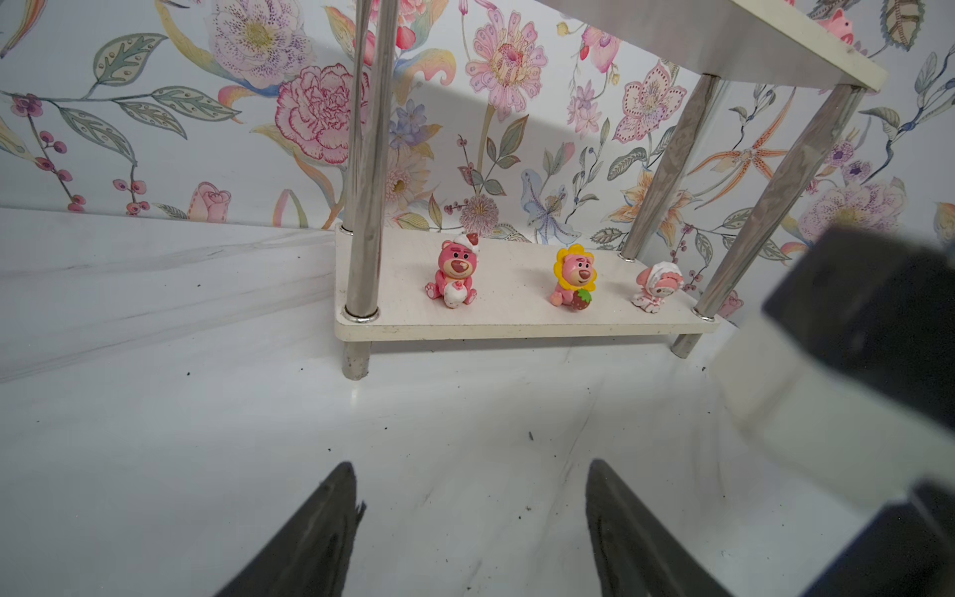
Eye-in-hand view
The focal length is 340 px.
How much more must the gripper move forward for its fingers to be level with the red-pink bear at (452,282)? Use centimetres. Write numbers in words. twenty-two centimetres
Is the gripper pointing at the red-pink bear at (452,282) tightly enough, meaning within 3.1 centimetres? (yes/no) no
